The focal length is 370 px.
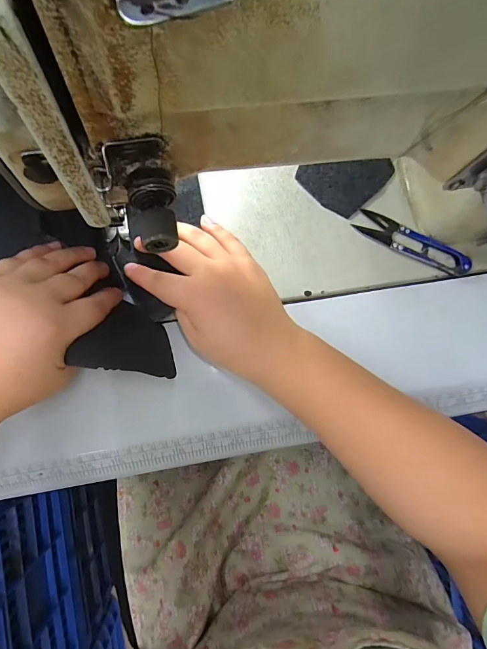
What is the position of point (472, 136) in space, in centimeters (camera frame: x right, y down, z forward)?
(10.9, -8.9, 19.7)

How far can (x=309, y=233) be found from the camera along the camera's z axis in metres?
0.34

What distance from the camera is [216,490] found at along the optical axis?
0.43 metres

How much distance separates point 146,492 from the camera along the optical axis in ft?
1.47

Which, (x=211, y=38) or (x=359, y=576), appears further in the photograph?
(x=359, y=576)

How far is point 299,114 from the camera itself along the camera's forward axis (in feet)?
0.57

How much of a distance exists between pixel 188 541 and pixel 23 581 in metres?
0.29

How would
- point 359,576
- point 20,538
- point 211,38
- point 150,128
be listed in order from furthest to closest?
1. point 20,538
2. point 359,576
3. point 150,128
4. point 211,38

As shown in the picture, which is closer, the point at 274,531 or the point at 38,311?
the point at 38,311

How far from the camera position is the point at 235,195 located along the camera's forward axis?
13.11 inches

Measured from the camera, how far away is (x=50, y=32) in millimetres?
115

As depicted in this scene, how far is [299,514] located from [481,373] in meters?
0.26

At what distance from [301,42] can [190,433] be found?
25.7cm

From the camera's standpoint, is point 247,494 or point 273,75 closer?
point 273,75

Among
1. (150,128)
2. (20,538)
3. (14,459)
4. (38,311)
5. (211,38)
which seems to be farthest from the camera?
(20,538)

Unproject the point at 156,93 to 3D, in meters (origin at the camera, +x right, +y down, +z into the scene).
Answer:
(-0.031, -0.078, 0.133)

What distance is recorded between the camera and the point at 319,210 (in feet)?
1.12

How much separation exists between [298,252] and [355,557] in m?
0.34

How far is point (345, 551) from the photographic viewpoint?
0.41 metres

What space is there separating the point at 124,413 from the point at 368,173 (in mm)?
294

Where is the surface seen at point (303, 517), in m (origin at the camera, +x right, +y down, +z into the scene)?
(0.072, 0.238, 0.443)

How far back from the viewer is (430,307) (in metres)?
0.34

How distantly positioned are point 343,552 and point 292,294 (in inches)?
11.92
